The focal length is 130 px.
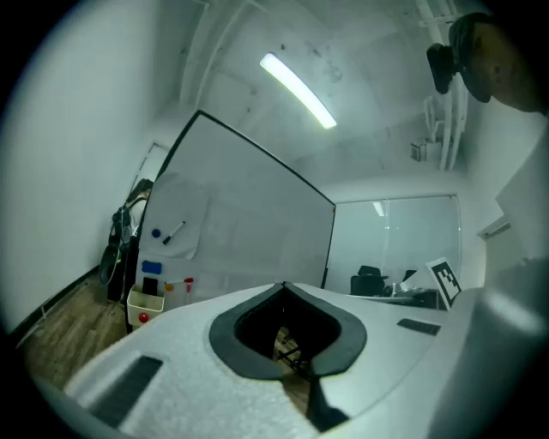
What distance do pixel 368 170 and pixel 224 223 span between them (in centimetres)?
264.6

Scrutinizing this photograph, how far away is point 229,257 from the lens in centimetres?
53.3

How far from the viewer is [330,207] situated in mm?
1069

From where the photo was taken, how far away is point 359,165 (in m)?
2.19

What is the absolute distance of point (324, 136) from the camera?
2320 mm

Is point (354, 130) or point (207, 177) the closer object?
point (207, 177)

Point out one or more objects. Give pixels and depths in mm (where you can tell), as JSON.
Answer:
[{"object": "blue magnet", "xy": [155, 231]}, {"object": "blue block", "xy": [151, 267]}, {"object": "marker", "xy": [173, 232], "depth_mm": 393}, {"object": "box", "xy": [144, 305]}]

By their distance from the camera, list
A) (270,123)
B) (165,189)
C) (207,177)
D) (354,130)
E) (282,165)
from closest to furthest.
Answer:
(165,189), (207,177), (282,165), (354,130), (270,123)

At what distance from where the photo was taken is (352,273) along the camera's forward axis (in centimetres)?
190.5

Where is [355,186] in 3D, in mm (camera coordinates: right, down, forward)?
(1493, -630, 2208)

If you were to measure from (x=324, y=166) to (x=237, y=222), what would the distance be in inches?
111.01

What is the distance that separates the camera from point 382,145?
1797 mm

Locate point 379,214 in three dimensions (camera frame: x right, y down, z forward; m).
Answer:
(1.726, -0.080, 1.851)

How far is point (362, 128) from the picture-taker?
1.85m

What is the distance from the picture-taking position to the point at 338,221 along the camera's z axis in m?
2.35

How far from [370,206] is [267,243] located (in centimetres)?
219.1

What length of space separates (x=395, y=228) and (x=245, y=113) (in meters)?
3.40

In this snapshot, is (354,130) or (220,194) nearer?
(220,194)
